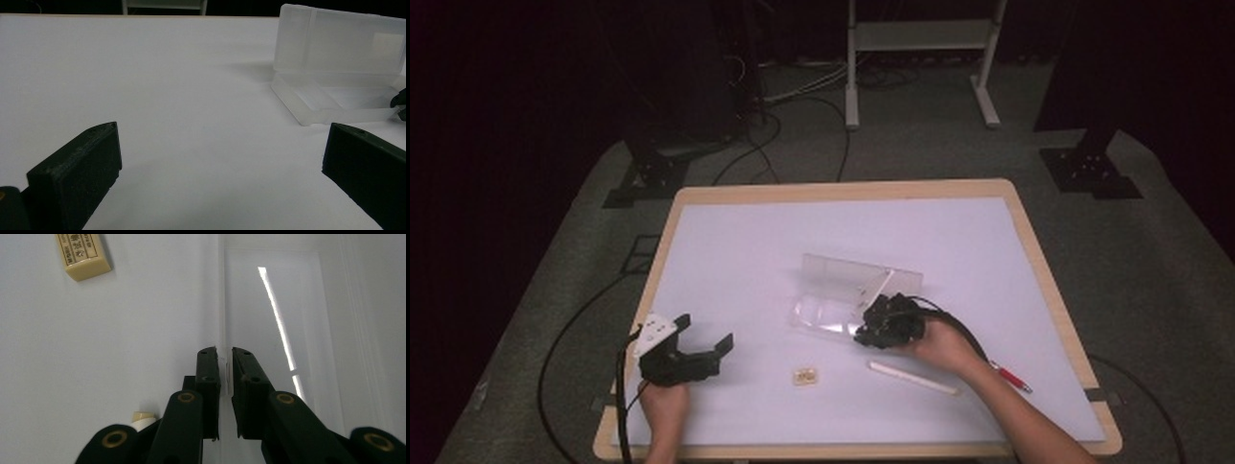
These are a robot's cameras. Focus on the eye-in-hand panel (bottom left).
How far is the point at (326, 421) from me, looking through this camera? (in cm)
I'd say 10.7 centimeters.
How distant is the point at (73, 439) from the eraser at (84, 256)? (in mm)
I get 101 millimeters.
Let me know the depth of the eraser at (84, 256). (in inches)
The eraser at (84, 256) sits about 4.7 inches away.
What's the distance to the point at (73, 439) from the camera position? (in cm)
Its depth is about 10.7 centimeters.
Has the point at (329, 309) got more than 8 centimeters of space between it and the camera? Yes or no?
Yes
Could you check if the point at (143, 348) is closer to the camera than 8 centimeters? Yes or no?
No
